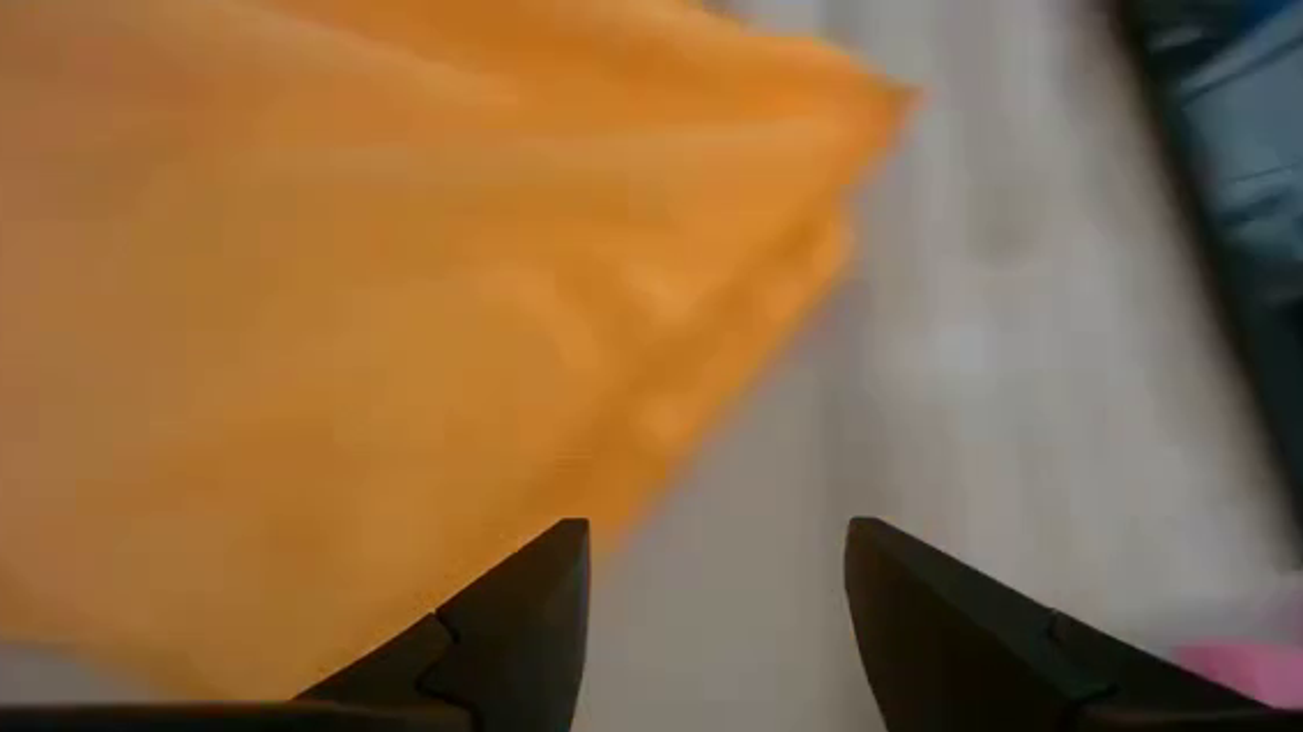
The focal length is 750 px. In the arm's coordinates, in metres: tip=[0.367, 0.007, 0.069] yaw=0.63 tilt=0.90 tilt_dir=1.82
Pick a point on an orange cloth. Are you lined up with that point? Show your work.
Orange cloth: at (381, 254)
Spot straight below the gripper: (556, 638)
Gap right in the picture ≈ -0.055 m
Gap up in the picture ≈ 0.084 m
Picture right, in the arm's axes = (cos(yaw), sin(yaw)) = (cos(0.63), sin(0.63)) = (0.808, 0.589)
Picture up, in the arm's axes = (-sin(yaw), cos(yaw)) = (-0.589, 0.808)
Move = gap right * picture right + gap up * picture up = -0.055 * (0.808, 0.589) + 0.084 * (-0.589, 0.808) = (-0.094, 0.035) m
New position = tip + move = (0.367, 0.007) + (-0.094, 0.035) = (0.273, 0.042) m
Distance to move = sqrt((-0.094)^2 + 0.035^2) = 0.100 m
Lined up (within 0.02 m)? 0.100 >= 0.02, so no
